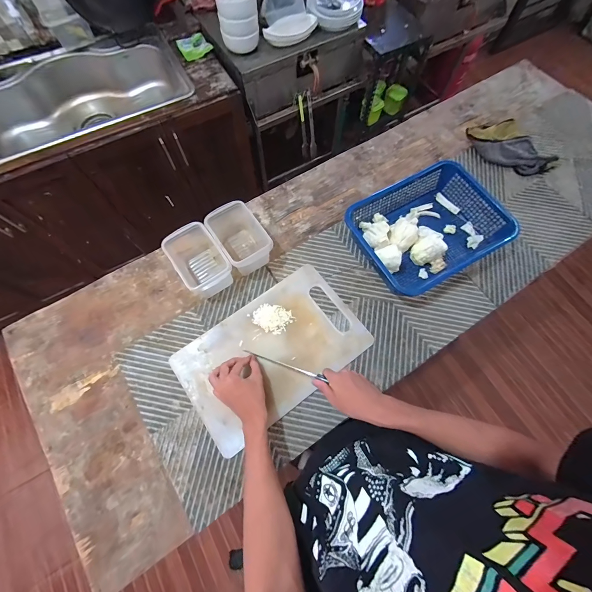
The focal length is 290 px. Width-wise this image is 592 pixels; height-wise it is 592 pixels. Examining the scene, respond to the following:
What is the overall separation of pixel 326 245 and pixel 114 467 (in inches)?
26.42

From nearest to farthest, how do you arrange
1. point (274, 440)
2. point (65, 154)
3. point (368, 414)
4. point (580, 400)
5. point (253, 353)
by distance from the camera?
point (368, 414), point (274, 440), point (253, 353), point (65, 154), point (580, 400)

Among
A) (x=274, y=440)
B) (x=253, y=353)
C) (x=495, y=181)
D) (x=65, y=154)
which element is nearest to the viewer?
(x=274, y=440)

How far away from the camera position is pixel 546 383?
1.553 metres

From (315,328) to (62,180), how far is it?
1131 mm

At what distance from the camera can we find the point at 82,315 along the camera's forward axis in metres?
0.681

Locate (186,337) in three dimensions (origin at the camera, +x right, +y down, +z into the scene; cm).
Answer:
(-25.0, 9.5, 65.1)

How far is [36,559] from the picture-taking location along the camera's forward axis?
1228 mm

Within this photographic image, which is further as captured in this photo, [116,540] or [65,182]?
[65,182]

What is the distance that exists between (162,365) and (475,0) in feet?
6.163

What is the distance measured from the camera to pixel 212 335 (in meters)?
0.647

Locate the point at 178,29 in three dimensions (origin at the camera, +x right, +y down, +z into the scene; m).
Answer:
(-0.496, -1.131, 1.212)

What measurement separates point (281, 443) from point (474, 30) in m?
1.974

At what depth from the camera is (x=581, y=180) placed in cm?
81.3

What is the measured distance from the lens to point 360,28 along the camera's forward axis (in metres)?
1.156

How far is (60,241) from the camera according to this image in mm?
1269

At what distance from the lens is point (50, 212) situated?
3.814 ft

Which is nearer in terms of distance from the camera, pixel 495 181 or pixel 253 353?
pixel 253 353

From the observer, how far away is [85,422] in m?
0.602

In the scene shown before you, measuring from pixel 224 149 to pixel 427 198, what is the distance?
0.912m

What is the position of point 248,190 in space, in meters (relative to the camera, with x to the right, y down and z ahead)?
(-0.254, -0.566, 1.535)

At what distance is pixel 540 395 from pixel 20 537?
2.598 m

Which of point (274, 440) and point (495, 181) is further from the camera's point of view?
point (495, 181)
